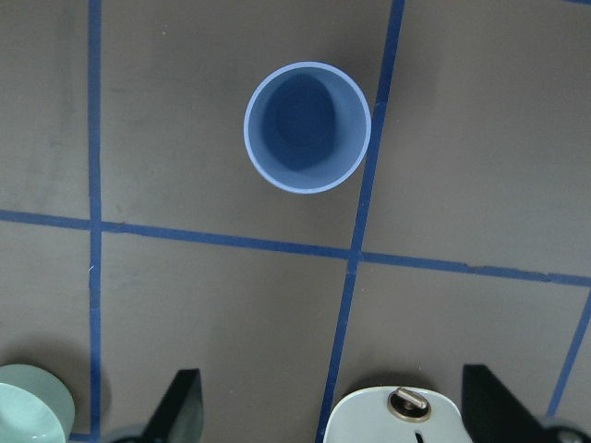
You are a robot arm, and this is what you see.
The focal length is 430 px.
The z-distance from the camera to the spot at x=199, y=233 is 39 centimetres.
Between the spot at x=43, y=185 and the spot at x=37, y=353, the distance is 17 centimetres.
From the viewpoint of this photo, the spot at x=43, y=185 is 37 centimetres away.
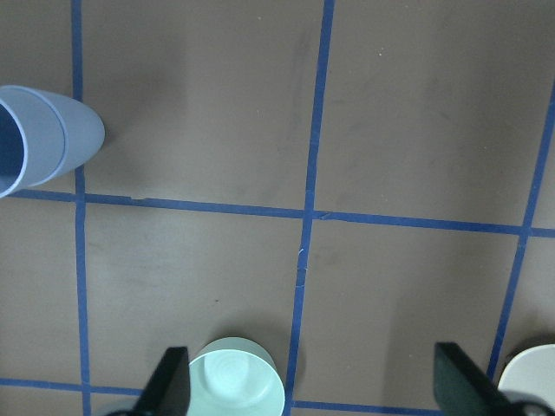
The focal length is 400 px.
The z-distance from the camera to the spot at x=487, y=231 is 43 centimetres.
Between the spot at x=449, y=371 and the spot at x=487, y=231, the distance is 35 centimetres.
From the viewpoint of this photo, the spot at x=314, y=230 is 44 centimetres away.
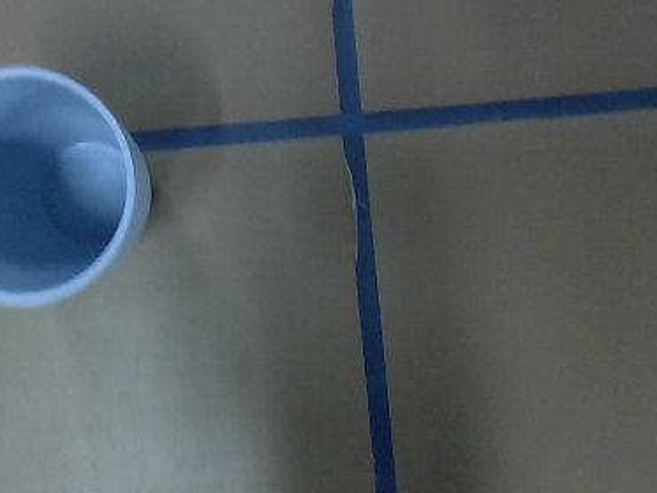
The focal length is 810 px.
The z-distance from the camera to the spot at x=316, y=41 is 37 centimetres.
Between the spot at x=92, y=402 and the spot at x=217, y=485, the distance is 7 centimetres.
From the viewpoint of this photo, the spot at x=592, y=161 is 38 centimetres away.
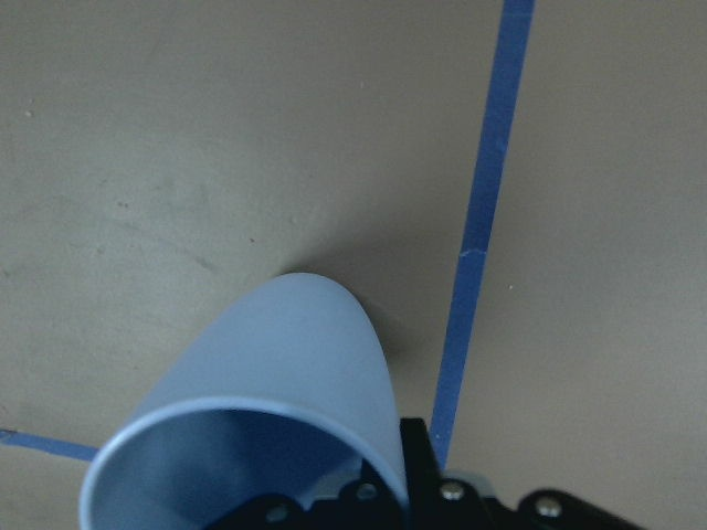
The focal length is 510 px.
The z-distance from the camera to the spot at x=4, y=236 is 22 centimetres.
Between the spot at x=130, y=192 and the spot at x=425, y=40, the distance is 13 centimetres.
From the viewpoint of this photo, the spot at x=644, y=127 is 17 centimetres away.
